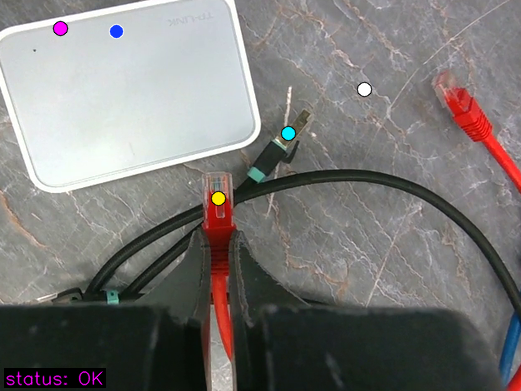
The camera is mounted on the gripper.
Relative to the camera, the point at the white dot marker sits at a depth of 19.9cm.
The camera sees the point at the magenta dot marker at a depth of 13.8cm.
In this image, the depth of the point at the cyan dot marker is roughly 18.1cm.
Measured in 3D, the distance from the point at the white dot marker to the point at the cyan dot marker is 5.2cm.
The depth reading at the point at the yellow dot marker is 13.9cm.
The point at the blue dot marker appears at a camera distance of 14.4cm.
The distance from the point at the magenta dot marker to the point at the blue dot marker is 2.2cm.
